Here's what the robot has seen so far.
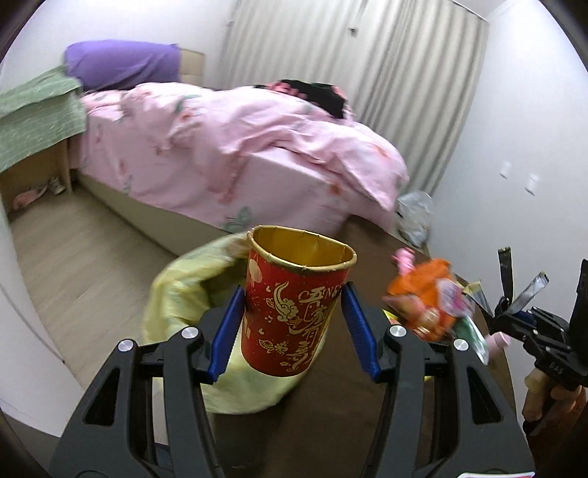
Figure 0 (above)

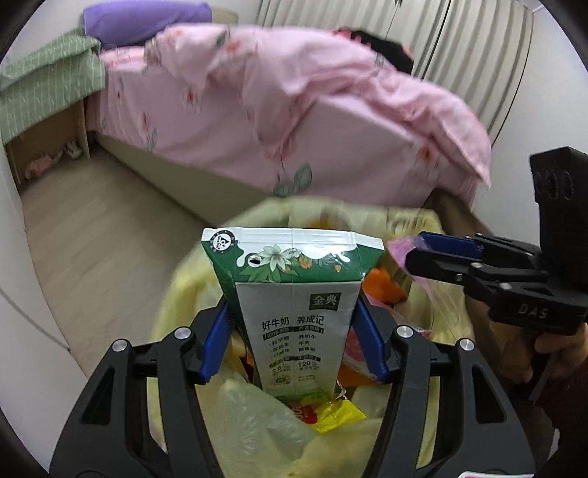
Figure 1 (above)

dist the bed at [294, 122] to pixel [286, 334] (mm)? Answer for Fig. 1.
That's roughly 426 mm.
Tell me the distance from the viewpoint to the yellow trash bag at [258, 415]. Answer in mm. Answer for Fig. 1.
It's about 88 mm away.
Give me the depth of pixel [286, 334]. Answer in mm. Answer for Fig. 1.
102 mm, roughly.
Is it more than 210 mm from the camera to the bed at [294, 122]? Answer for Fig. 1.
yes
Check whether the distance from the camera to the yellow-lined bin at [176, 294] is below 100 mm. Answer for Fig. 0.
no
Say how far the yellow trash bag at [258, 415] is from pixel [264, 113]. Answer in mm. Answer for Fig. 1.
I get 442 mm.
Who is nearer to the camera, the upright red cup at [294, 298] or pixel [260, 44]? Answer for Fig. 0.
The upright red cup at [294, 298], it seems.
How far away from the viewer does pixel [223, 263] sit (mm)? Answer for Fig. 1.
About 91 mm.
